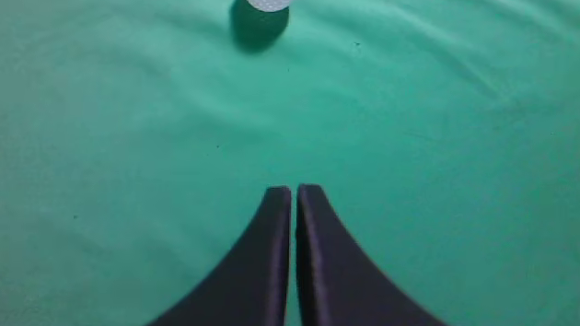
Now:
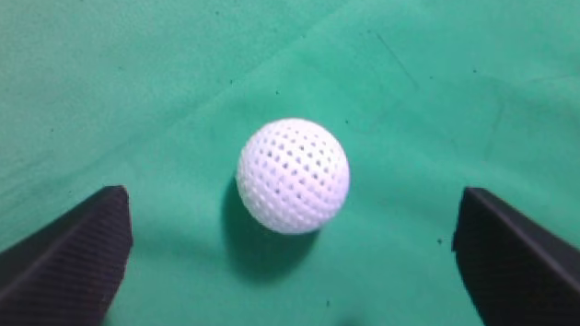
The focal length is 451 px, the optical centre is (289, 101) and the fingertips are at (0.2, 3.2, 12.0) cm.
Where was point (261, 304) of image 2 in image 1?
[248, 65]
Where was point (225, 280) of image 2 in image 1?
[228, 49]
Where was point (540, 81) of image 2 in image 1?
out of view
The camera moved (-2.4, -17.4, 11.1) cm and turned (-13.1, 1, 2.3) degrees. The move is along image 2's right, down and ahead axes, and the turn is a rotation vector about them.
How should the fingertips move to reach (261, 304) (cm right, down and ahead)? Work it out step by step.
In image 1: (248, 65)
Lens distortion: small
With the camera's turn undone = (248, 65) rotated by (13.1, -1, -2.3) degrees = (234, -41)
Shift in y = -41 - 304 = -345 px
Pixels from centre = -41 - 101 = -142 px
Depth = (focal length * move down - pixels from centre * move ahead) / shift = (451 * (-17.4) - (-142) * 11.1) / (-345) = (-7847.4 - (-1576.2)) / (-345) = -6271.2 / (-345) = 18.2 cm
Right of the camera = (x - centre x) * depth / focal length = (261 - 289) * 18.2 / 451 = -1.1 cm
Down from the camera = (y - centre y) * depth / focal length = (304 - 101) * 18.2 / 451 = 8.2 cm
Offset = (right, down, depth) - fingertips = (-1.1, 8.2, 18.2) - (0.2, 3.2, 12.0) = (-1.3, 5.0, 6.2) cm
Between the fingers? no
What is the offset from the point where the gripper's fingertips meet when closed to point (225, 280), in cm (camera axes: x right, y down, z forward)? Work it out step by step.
In image 1: (228, 49)
Lens distortion: small
With the camera's turn undone = (228, 49) rotated by (13.1, -1, -2.3) degrees = (212, -58)
Shift in y = -58 - 280 = -338 px
Pixels from centre = -58 - 101 = -159 px
Depth = (focal length * move down - pixels from centre * move ahead) / shift = (451 * (-17.4) - (-159) * 11.1) / (-338) = (-7847.4 - (-1764.9)) / (-338) = -6082.5 / (-338) = 18.0 cm
Right of the camera = (x - centre x) * depth / focal length = (225 - 289) * 18.0 / 451 = -2.6 cm
Down from the camera = (y - centre y) * depth / focal length = (280 - 101) * 18.0 / 451 = 7.1 cm
Offset = (right, down, depth) - fingertips = (-2.6, 7.1, 18.0) - (0.2, 3.2, 12.0) = (-2.8, 3.9, 6.0) cm
Between the fingers? no
